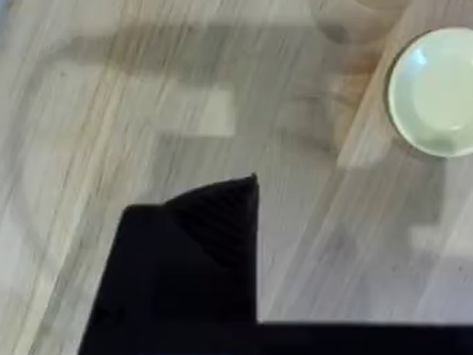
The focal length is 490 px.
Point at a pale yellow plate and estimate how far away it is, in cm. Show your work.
Pixel: (450, 94)
Endpoints: (450, 29), (450, 157)
Span in the image = 157 - 29 = 128 px
Real span ≈ 7.9 cm
Depth = focal length · real span / span in the image = 490 · 7.9 / 128 = 30.2 cm
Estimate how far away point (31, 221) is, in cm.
31.4
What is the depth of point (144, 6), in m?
0.30
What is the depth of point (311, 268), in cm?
32.8
